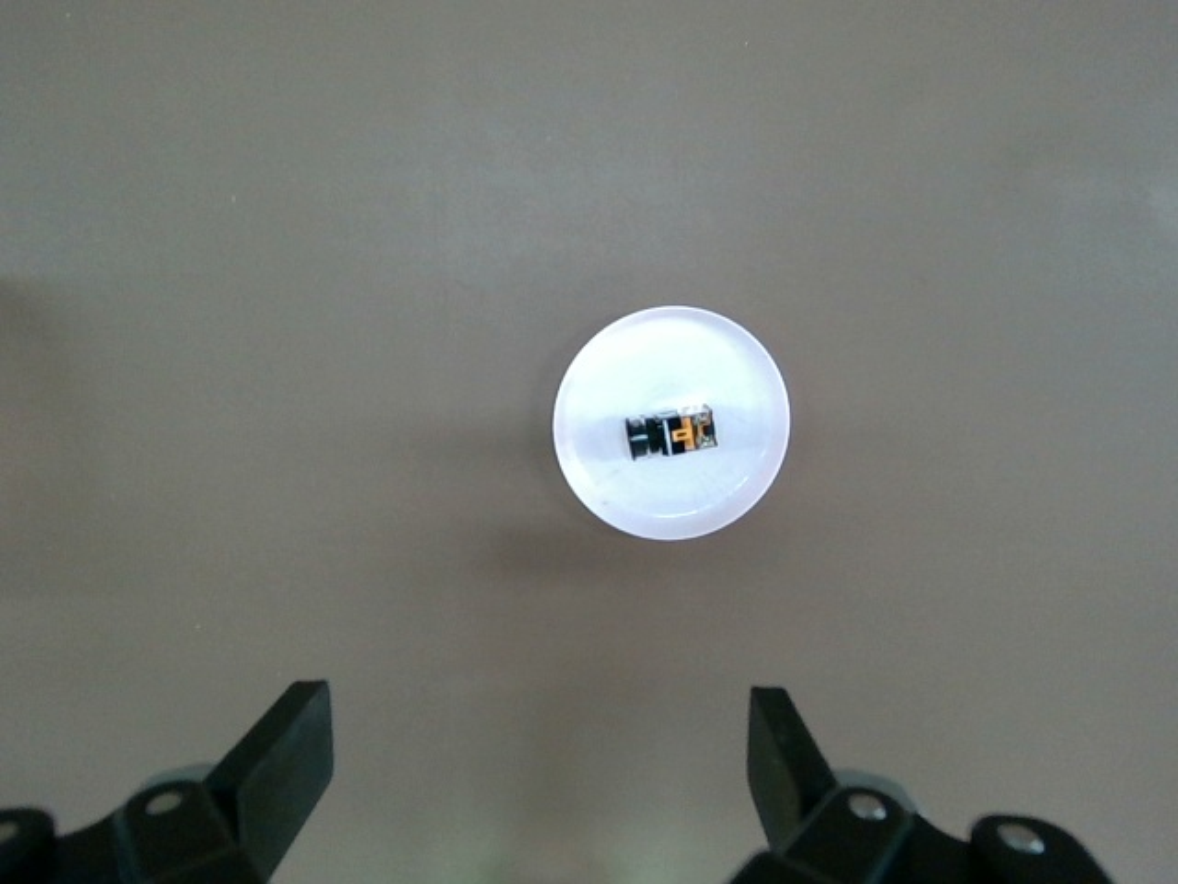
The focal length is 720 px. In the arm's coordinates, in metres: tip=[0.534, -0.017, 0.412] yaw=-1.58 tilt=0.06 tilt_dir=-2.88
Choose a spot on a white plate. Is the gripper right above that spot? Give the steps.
White plate: at (665, 358)
Spot straight below the gripper: (566, 433)
Offset right in the picture ≈ 0.079 m
Offset up in the picture ≈ 0.057 m
Picture right, in the arm's axes = (cos(yaw), sin(yaw)) = (cos(-1.58), sin(-1.58)) = (-0.009, -1.000)
Picture up, in the arm's axes = (-sin(yaw), cos(yaw)) = (1.000, -0.009)
Move = offset right · picture right + offset up · picture up = 0.079 · (-0.009, -1.000) + 0.057 · (1.000, -0.009) = (0.056, -0.080) m
Goal = tip + move = (0.534, -0.017) + (0.056, -0.080) = (0.590, -0.097) m
Distance to move = √(0.056² + (-0.080)²) = 0.098 m
Lined up (within 0.02 m)? 0.098 ≥ 0.02, so no
